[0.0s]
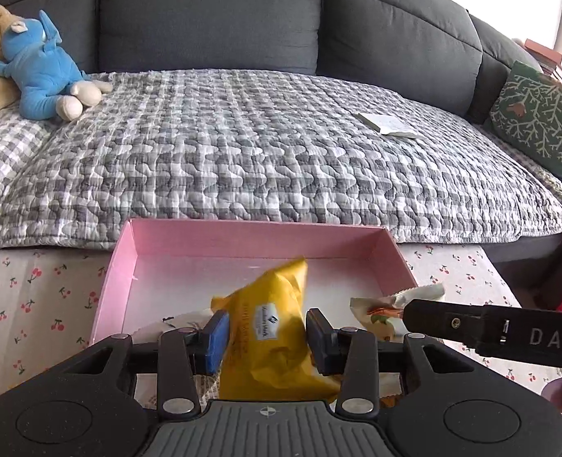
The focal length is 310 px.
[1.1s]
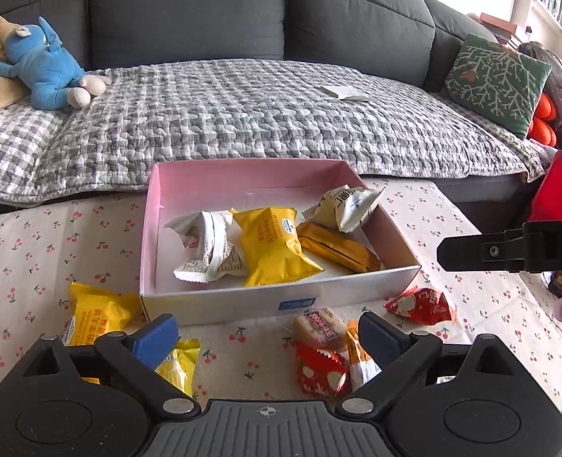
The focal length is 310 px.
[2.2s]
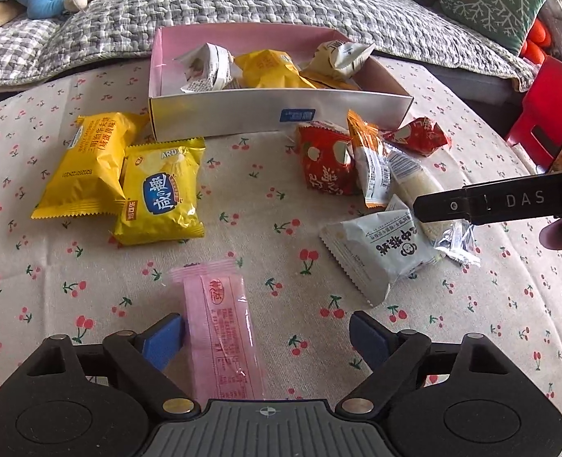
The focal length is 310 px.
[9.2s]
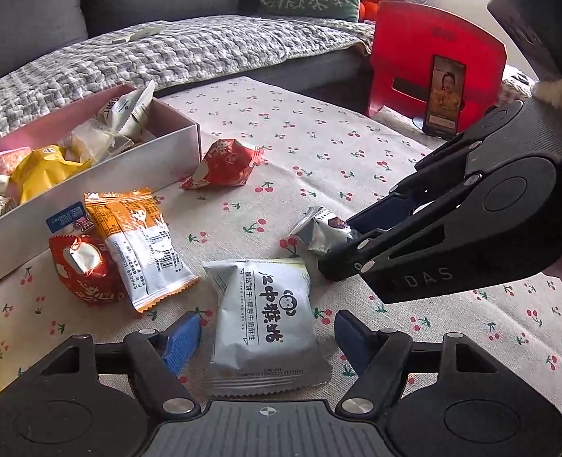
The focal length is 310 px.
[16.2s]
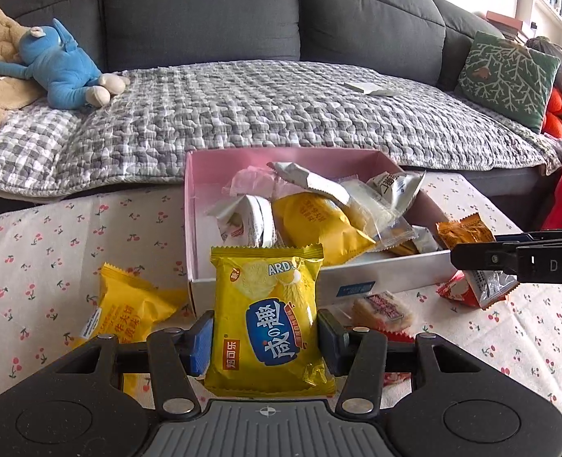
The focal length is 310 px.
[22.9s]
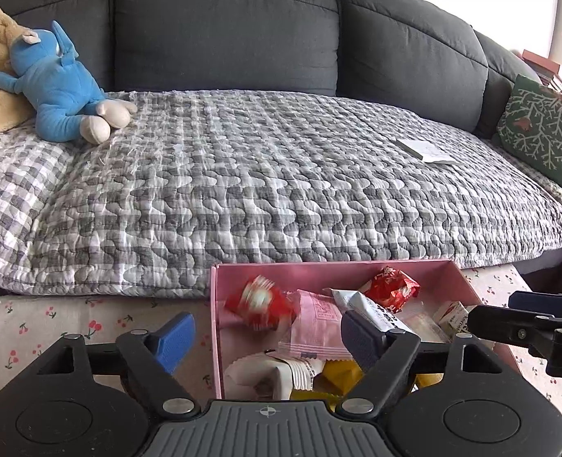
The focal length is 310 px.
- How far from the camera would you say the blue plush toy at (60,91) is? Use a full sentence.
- Looking through the camera, the blue plush toy at (60,91) is about 37.2 cm away.
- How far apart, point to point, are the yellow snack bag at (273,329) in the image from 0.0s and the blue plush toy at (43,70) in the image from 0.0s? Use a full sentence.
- As the crow flies, the yellow snack bag at (273,329) in the image from 0.0s to the blue plush toy at (43,70) in the image from 0.0s is 60.2 cm.
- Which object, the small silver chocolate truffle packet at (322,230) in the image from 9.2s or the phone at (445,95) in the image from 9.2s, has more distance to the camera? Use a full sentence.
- Of the two, the small silver chocolate truffle packet at (322,230) in the image from 9.2s and the phone at (445,95) in the image from 9.2s, the farther is the phone.
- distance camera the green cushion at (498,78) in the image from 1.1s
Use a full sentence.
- The green cushion at (498,78) in the image from 1.1s has a depth from the camera of 80.6 cm.
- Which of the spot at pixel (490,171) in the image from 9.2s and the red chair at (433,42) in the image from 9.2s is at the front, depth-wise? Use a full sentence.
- Between the spot at pixel (490,171) in the image from 9.2s and the red chair at (433,42) in the image from 9.2s, the one more in the foreground is the spot at pixel (490,171) in the image from 9.2s.
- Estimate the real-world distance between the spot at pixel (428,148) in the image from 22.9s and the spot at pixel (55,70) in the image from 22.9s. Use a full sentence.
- The spot at pixel (428,148) in the image from 22.9s and the spot at pixel (55,70) in the image from 22.9s sit about 66.5 cm from each other.
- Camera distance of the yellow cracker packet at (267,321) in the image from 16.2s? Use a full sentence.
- The yellow cracker packet at (267,321) in the image from 16.2s sits 12.9 cm from the camera.
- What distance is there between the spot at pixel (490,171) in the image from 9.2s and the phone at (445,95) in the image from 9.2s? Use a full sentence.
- Between the spot at pixel (490,171) in the image from 9.2s and the phone at (445,95) in the image from 9.2s, the distance is 50.5 cm.
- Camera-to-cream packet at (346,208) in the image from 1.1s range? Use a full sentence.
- The depth of the cream packet at (346,208) in the image from 1.1s is 32.0 cm.
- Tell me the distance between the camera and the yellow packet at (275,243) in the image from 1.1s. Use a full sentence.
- As far as I can tell, the yellow packet at (275,243) in the image from 1.1s is 26.8 cm from the camera.
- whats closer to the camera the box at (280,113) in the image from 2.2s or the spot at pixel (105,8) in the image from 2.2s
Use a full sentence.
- Between the box at (280,113) in the image from 2.2s and the spot at pixel (105,8) in the image from 2.2s, the lens is nearest to the box at (280,113) in the image from 2.2s.
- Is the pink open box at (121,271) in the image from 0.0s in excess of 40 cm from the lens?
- no
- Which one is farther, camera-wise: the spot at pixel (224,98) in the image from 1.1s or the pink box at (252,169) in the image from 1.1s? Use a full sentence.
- Between the pink box at (252,169) in the image from 1.1s and the spot at pixel (224,98) in the image from 1.1s, the one that lies farther from the camera is the spot at pixel (224,98) in the image from 1.1s.
